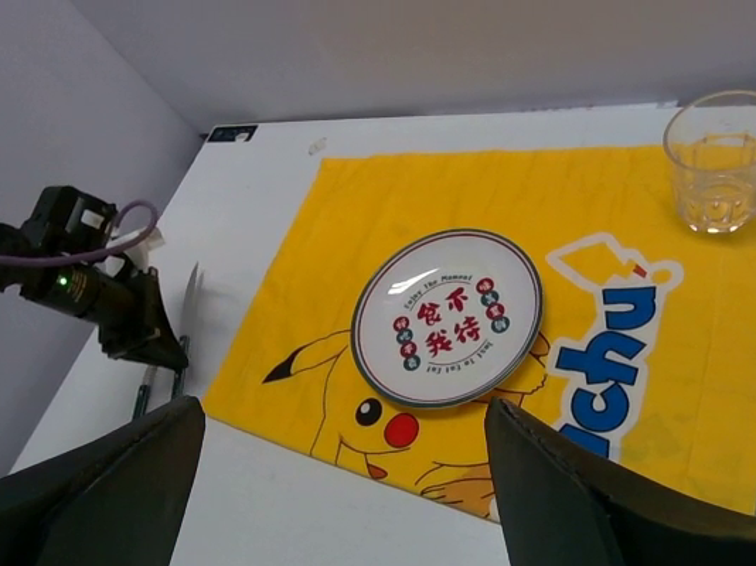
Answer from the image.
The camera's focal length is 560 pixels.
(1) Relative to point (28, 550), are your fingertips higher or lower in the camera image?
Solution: Higher
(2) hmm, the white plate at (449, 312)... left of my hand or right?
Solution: Right
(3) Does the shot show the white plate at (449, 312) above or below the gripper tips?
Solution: Above
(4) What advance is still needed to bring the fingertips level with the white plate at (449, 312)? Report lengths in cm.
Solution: 30.4 centimeters
